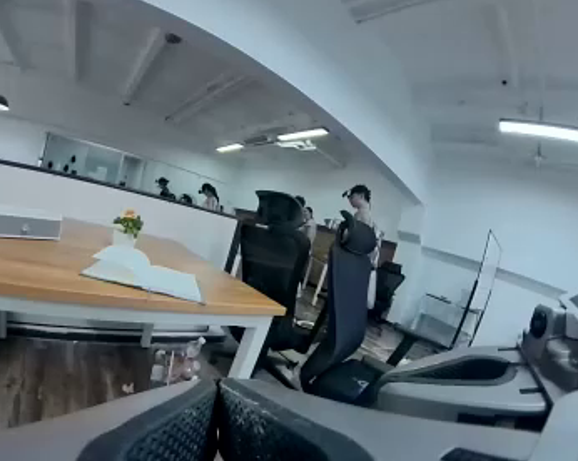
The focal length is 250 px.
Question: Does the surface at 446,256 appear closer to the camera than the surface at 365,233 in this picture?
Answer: no

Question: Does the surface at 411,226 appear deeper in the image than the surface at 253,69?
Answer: yes

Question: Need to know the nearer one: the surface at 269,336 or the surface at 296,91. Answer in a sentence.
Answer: Of the surface at 269,336 and the surface at 296,91, the camera is closer to the surface at 269,336.

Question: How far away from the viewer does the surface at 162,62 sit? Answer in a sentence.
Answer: Looking through the camera, the surface at 162,62 is about 3.85 metres away.

